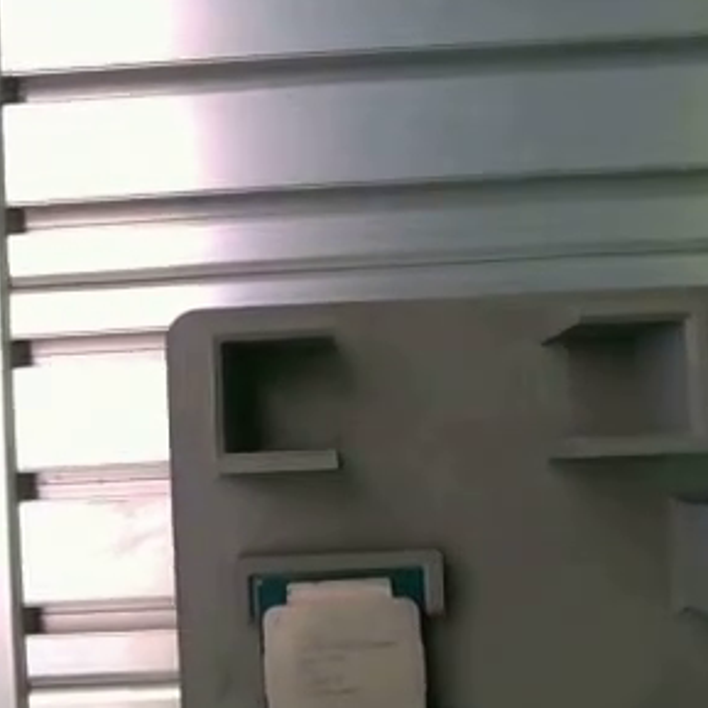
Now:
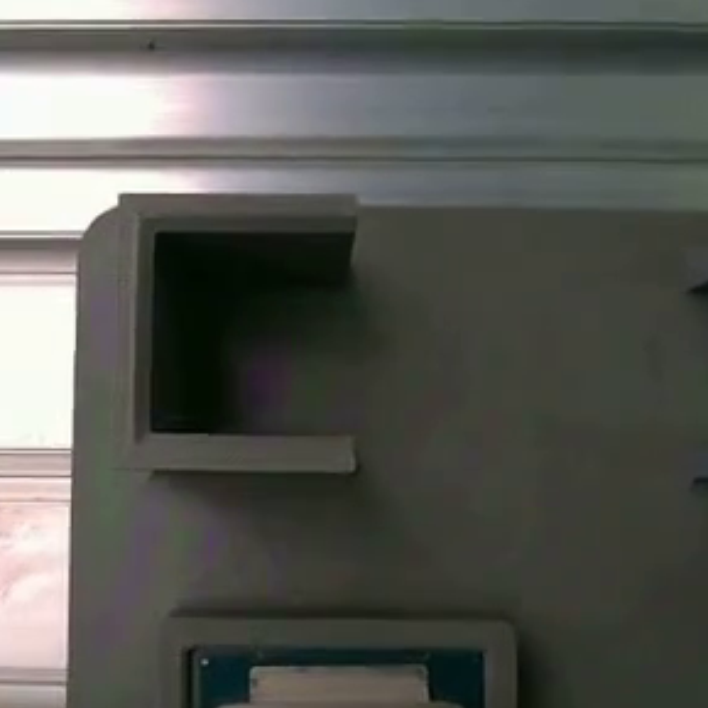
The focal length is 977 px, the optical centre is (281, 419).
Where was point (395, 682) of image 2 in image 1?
[372, 587]
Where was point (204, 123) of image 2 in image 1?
[237, 252]
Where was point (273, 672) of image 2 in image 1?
[299, 586]
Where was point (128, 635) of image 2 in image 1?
[212, 572]
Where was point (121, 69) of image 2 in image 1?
[182, 222]
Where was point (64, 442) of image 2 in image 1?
[163, 458]
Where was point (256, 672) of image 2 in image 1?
[289, 587]
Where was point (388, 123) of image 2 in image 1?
[351, 246]
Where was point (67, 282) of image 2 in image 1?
[158, 357]
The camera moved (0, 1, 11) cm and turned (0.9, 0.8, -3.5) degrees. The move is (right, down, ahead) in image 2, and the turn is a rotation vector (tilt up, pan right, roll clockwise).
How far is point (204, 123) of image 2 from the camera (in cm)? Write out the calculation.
Match in image 1: (237, 252)
Lens distortion: small
With the camera's turn undone = (237, 252) rotated by (-0.9, -0.8, 3.5) degrees = (233, 265)
Parallax in y = 265 - 123 = 142 px
Pixels from centre = 265 - 419 = -154 px
Depth = (focal length * move down - pixels from centre * move ahead) / parallax = (977 * 1 - (-154) * 11) / 142 = (977 - (-1694)) / 142 = 2671 / 142 = 18.8 cm
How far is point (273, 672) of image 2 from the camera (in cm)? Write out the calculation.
Match in image 1: (299, 586)
Lens distortion: small
With the camera's turn undone = (299, 586) rotated by (-0.9, -0.8, 3.5) degrees = (275, 602)
Parallax in y = 602 - 672 = -70 px
Pixels from centre = 602 - 419 = 183 px
Depth = (focal length * move down - pixels from centre * move ahead) / parallax = (977 * 1 - 183 * 11) / (-70) = (977 - 2013) / (-70) = -1036 / (-70) = 14.8 cm
